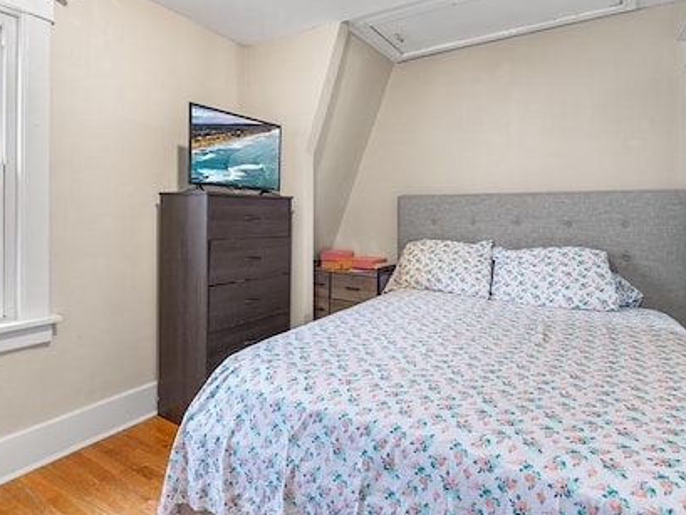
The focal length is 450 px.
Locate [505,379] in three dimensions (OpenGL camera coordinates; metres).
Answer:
(0.50, -0.37, -1.50)

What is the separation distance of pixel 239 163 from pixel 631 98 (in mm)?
2359

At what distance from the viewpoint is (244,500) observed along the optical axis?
1.40 meters

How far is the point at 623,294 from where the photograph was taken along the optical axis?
2572mm

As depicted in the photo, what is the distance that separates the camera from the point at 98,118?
213 centimetres

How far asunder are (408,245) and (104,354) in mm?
1983

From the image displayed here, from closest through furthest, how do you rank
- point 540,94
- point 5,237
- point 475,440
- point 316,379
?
1. point 475,440
2. point 316,379
3. point 5,237
4. point 540,94

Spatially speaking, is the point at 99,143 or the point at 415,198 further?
the point at 415,198

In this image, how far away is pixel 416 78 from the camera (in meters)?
3.33

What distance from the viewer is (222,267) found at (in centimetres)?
237

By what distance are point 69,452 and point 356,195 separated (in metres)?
2.52

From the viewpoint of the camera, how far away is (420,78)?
332 cm

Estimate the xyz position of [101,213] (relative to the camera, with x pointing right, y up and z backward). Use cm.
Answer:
(-126, 23, -219)

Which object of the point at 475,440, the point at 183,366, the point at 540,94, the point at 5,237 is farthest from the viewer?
the point at 540,94

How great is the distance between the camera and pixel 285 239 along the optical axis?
287cm

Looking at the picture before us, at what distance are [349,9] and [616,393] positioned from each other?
7.41 feet

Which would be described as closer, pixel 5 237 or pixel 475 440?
pixel 475 440

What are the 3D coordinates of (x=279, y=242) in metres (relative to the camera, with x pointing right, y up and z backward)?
(-0.42, 0.10, -2.81)

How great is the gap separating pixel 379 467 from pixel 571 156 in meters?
2.48

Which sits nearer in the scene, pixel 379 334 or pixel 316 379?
pixel 316 379

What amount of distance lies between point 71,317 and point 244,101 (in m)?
1.83

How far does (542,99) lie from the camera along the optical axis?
9.72ft

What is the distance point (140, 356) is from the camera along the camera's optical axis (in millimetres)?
2472
